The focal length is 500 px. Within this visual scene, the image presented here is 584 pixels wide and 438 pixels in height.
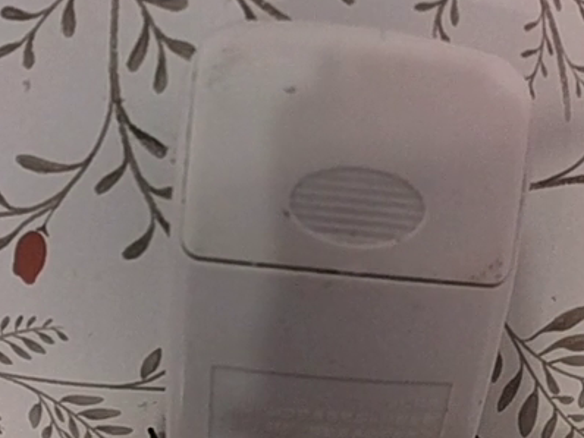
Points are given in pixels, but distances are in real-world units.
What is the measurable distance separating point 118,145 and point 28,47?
2.7 cm

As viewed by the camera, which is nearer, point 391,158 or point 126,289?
point 391,158

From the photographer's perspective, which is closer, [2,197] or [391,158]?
[391,158]

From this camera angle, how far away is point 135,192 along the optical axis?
0.286 feet

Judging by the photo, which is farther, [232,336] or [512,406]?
[512,406]

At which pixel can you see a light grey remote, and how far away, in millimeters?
(351, 299), 70 millimeters

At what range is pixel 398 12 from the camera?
81mm

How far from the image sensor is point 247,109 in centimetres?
6.6

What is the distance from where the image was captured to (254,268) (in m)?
0.070

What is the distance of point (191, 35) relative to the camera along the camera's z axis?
3.25 inches

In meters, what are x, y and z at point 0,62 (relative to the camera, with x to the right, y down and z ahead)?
(-0.057, -0.030, 0.083)

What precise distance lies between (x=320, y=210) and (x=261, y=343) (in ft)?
0.071

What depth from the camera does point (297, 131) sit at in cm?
6.7

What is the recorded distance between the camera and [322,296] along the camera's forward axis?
0.071 meters

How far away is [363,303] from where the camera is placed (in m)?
0.070

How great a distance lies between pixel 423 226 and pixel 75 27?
7.0 centimetres

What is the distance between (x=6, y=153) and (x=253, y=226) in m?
0.055

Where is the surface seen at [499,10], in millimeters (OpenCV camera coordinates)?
(38, -38, 81)
